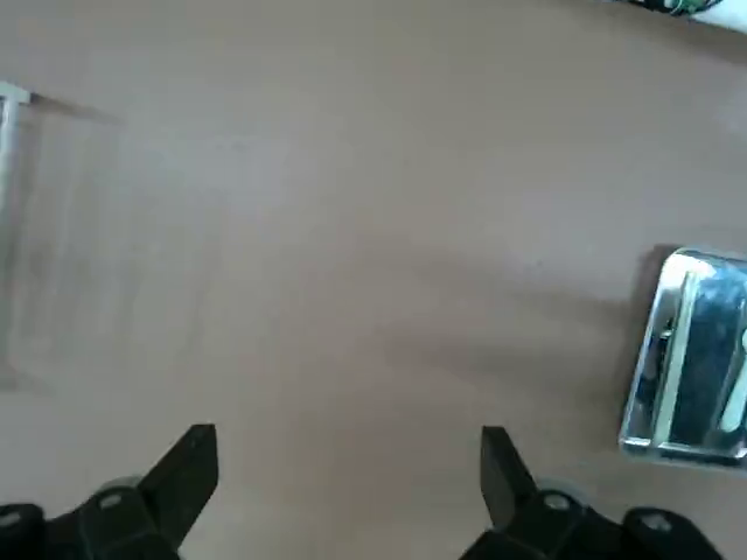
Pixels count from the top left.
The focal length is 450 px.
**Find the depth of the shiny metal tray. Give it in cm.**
55.4 centimeters

